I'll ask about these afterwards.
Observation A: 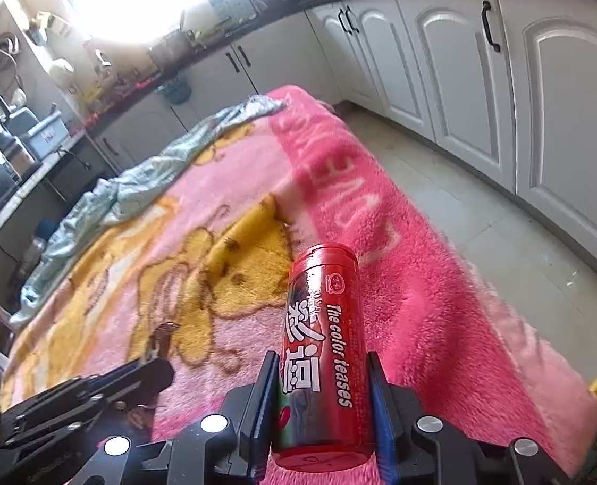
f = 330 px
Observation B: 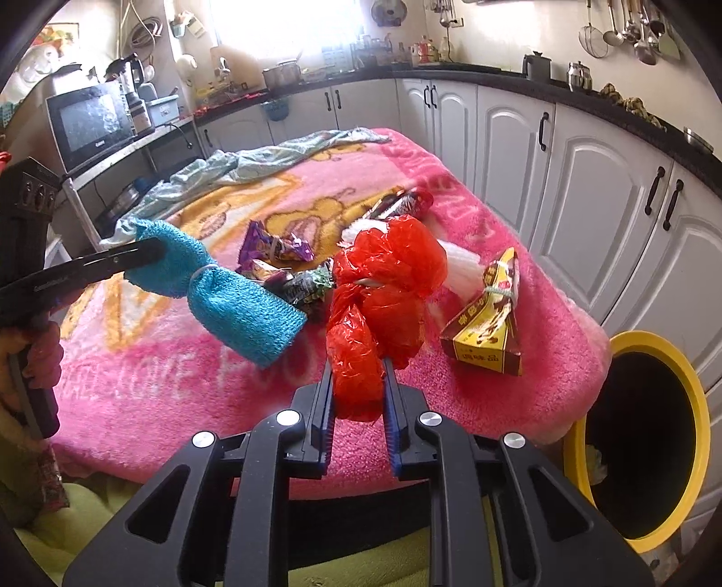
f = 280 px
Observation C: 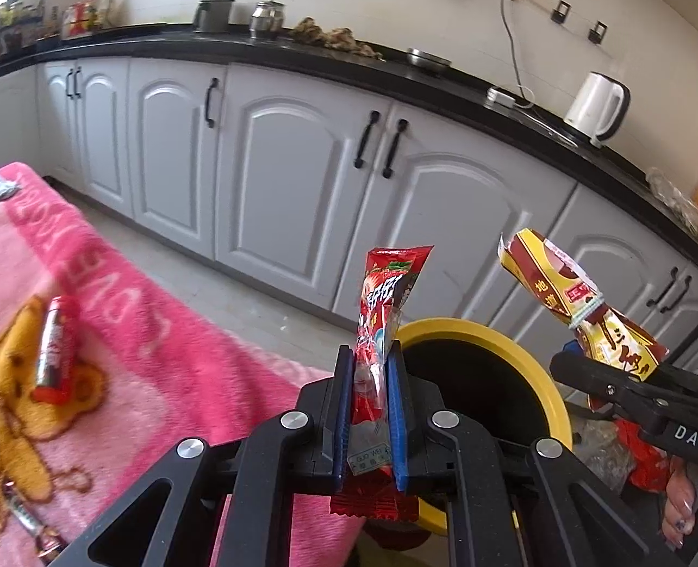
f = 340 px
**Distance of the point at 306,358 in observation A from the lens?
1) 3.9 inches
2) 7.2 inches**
1

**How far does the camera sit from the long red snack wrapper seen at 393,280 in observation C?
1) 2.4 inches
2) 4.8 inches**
2

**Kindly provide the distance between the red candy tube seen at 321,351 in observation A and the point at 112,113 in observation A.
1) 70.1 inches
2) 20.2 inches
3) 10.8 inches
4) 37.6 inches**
1

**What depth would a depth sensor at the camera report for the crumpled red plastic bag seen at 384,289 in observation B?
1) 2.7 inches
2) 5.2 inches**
2

